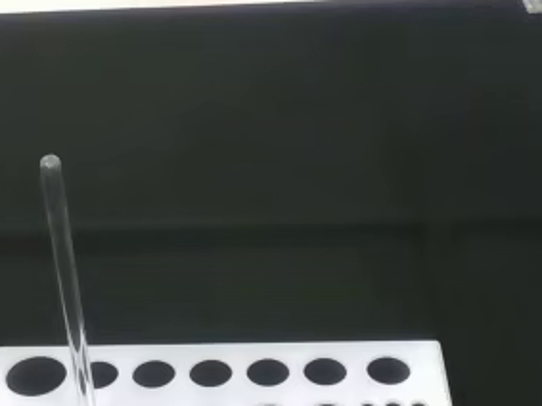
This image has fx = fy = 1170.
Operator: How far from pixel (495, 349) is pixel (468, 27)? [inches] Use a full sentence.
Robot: Pixel (468, 27) and pixel (495, 349) are 15.9 inches apart.
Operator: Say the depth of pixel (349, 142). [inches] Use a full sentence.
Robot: From the viewpoint of this photo, pixel (349, 142) is 35.3 inches away.
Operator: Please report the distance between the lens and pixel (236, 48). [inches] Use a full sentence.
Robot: The distance from the camera to pixel (236, 48) is 39.8 inches.
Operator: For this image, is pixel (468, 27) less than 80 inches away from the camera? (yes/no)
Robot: Yes.
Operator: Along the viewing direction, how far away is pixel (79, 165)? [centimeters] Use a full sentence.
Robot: Pixel (79, 165) lies at roughly 87.0 centimeters from the camera.
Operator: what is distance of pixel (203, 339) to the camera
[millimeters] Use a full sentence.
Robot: Relative to the camera, pixel (203, 339) sits at a depth of 722 millimeters.
